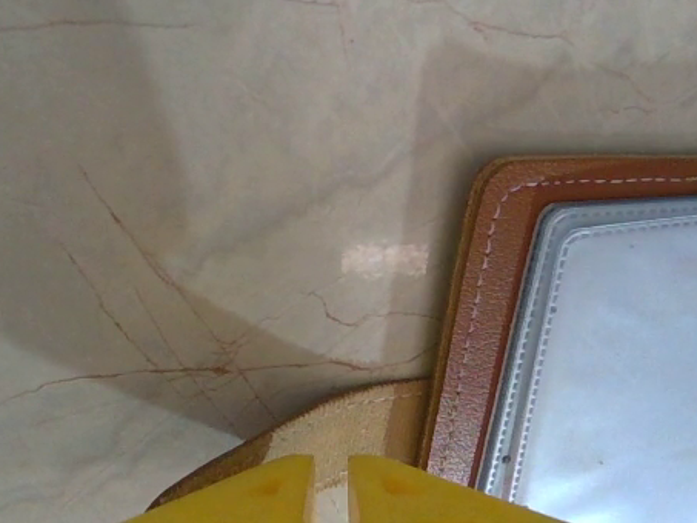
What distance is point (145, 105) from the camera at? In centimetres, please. 7.4 centimetres
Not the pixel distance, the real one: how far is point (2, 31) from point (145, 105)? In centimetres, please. 1.7 centimetres
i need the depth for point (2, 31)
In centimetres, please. 6.5 centimetres
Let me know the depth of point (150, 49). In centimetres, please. 7.1 centimetres
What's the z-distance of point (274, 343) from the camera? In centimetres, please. 9.6 centimetres
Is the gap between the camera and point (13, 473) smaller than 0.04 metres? nope
